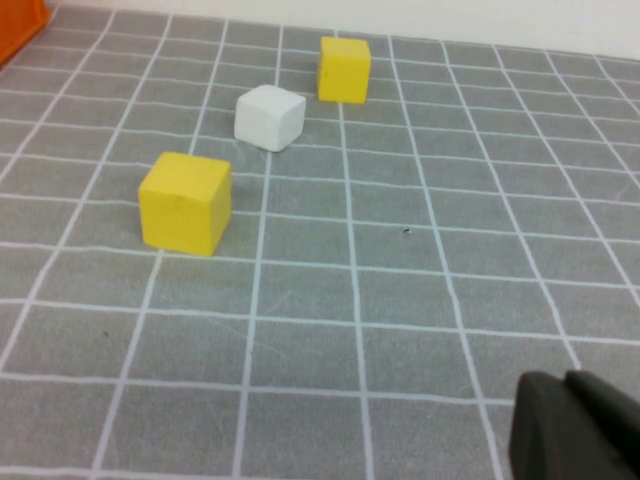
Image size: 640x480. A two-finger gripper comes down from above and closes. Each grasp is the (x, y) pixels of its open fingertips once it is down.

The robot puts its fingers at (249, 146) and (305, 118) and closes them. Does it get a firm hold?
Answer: Yes

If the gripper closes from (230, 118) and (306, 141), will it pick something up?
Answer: Yes

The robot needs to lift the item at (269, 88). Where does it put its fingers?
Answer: [[225, 115], [312, 143]]

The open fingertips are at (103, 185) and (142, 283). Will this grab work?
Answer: No

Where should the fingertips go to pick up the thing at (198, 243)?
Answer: [[133, 209], [243, 229]]

